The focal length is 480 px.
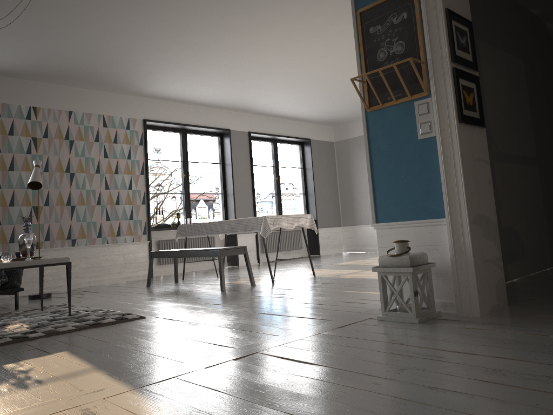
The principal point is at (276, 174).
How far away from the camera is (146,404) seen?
1744 mm

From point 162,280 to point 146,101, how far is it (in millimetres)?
3042

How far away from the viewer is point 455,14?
10.3 ft

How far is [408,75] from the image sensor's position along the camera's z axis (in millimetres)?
3243

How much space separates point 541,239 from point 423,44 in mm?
2927

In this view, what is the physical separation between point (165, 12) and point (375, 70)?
2.83m

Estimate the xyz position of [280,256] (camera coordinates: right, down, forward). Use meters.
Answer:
(0.07, 1.72, 10.10)

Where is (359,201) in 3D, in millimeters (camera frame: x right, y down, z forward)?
(1888, 602, 10883)

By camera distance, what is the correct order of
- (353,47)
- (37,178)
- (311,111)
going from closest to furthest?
(37,178) → (353,47) → (311,111)

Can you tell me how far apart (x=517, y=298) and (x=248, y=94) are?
588 centimetres

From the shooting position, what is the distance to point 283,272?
7.00 metres

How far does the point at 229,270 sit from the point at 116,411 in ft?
21.3

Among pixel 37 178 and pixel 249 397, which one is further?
pixel 37 178

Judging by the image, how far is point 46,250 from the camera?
6.68 metres

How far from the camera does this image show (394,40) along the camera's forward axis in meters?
3.33

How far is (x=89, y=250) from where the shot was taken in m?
7.11

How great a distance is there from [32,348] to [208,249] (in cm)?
260

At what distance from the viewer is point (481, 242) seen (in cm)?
298

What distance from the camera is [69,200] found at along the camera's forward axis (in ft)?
23.0

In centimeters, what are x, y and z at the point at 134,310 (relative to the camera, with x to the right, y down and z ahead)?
(-124, 118, 416)

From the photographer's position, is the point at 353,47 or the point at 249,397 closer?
the point at 249,397

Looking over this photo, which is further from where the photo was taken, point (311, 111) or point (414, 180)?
point (311, 111)

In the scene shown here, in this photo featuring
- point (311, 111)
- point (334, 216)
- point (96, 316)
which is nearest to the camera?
point (96, 316)
